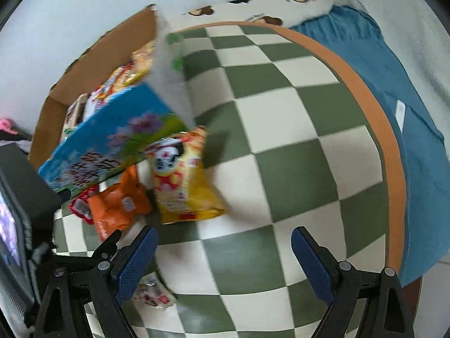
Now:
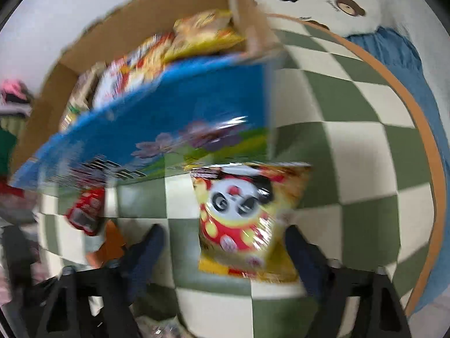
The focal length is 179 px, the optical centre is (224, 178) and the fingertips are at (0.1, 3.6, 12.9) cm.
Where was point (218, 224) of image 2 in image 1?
[159, 177]
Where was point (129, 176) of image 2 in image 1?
[111, 166]
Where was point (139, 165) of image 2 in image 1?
[114, 154]
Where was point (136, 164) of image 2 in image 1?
[112, 153]
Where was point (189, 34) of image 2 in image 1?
[140, 63]
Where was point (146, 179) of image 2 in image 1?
[123, 167]
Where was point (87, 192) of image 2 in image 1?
[86, 189]
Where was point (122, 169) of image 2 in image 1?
[105, 159]
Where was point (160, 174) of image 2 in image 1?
[130, 160]
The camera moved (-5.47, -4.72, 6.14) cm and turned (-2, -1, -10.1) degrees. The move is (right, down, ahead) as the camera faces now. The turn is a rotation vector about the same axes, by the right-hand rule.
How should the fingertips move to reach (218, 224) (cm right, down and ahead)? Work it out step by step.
Same point in image 1: (159, 177)
Lens distortion: small
With the camera's turn undone = (159, 177) rotated by (2, 1, 10.1) degrees = (164, 160)
Parallax in y = 160 - 224 = -64 px
Pixels from centre = 160 - 178 = -18 px
Depth = (focal length * move down - pixels from centre * move ahead) / parallax = (179 * (-4.72) - (-18) * 6.14) / (-64) = (-844.88 - (-110.52)) / (-64) = -734.36 / (-64) = 11.5 cm
Right of the camera = (x - centre x) * depth / focal length = (218 - 224) * 11.5 / 179 = -0.4 cm
Down from the camera = (y - centre y) * depth / focal length = (224 - 178) * 11.5 / 179 = 3.0 cm
Offset = (right, down, depth) - fingertips = (-0.4, 3.0, 11.5) - (0.1, 3.6, 12.9) = (-0.5, -0.6, -1.4) cm
Between the fingers? yes
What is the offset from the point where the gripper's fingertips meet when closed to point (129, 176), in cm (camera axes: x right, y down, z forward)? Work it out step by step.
Same point in image 1: (111, 166)
Lens distortion: too large to triangulate
Estimated depth ~ 14.4 cm
Right of the camera ~ -8.4 cm
Down from the camera ~ -0.1 cm
Offset = (right, down, depth) - fingertips = (-8.4, -0.1, 14.4) - (0.1, 3.6, 12.9) = (-8.5, -3.7, 1.5) cm
Between the fingers? no
